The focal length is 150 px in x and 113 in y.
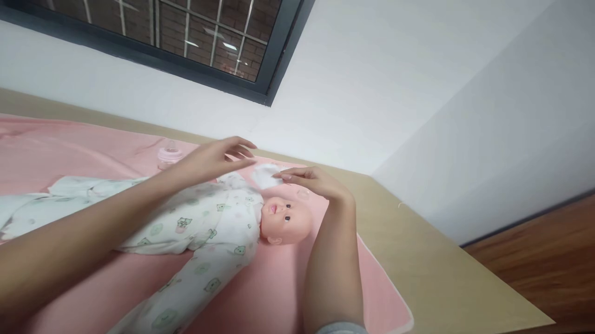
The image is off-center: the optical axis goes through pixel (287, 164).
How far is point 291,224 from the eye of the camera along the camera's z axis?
0.27 meters

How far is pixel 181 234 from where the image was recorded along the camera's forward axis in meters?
0.23

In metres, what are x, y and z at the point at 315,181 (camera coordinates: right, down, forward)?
(0.049, 0.038, 0.264)

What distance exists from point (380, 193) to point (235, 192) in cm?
73.6

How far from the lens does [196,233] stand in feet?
0.75

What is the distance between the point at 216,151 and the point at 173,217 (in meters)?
0.16

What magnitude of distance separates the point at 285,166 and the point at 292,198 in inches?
6.23

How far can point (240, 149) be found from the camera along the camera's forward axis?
265mm

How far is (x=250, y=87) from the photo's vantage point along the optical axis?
649 mm

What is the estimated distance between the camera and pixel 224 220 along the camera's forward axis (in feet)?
0.81

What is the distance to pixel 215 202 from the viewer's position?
26.6 cm

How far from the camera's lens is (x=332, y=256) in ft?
0.76

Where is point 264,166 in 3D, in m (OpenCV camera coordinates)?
(-0.042, 0.003, 0.287)

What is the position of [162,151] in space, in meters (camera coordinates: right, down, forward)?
(-0.287, -0.044, 0.352)

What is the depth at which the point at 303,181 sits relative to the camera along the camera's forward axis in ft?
0.88
